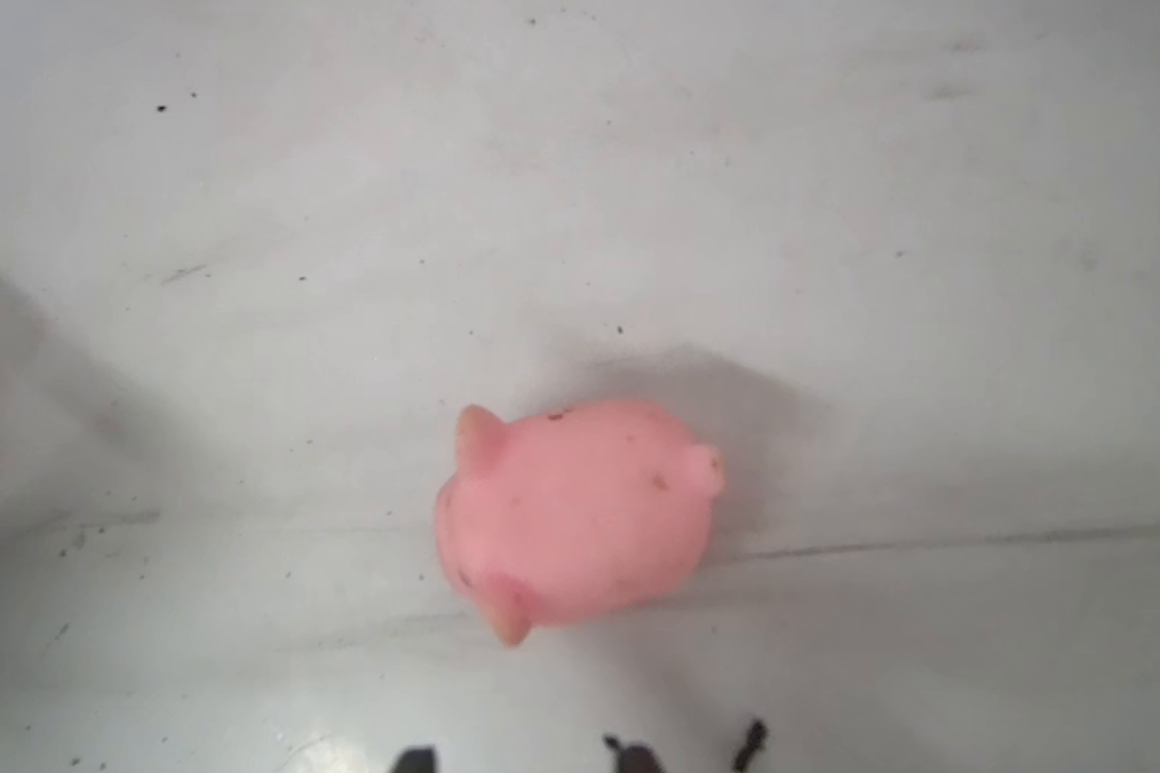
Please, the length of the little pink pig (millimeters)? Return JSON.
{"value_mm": 43}
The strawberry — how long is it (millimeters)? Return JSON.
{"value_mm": null}
